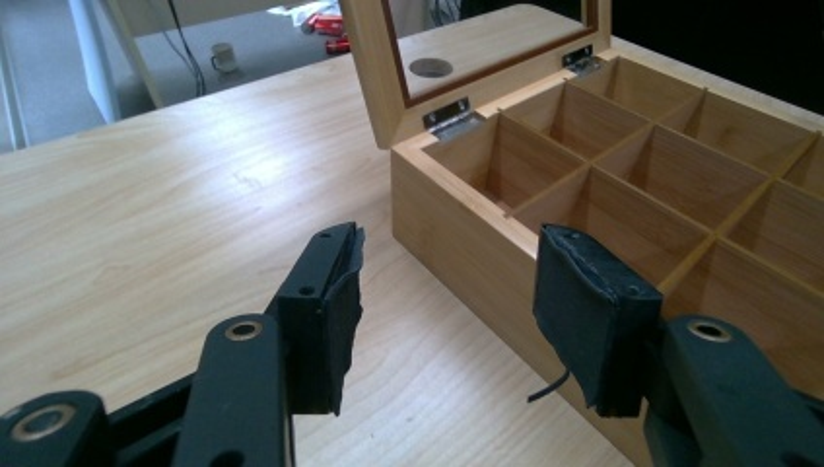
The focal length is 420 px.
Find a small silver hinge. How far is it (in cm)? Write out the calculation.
Position in the image: (447, 121)
Edges: (445, 105), (459, 133)
Span in pixels = √((459 − 445)² + (133 − 105)²) = 31 px
Actual span ≈ 2.0 cm
Depth = focal length × actual span / span in pixels = 420 × 2.0 / 31 = 27.1 cm
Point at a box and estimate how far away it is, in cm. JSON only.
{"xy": [665, 183], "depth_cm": 27.5}
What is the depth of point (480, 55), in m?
0.29
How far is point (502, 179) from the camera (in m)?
0.29
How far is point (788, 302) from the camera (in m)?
0.18
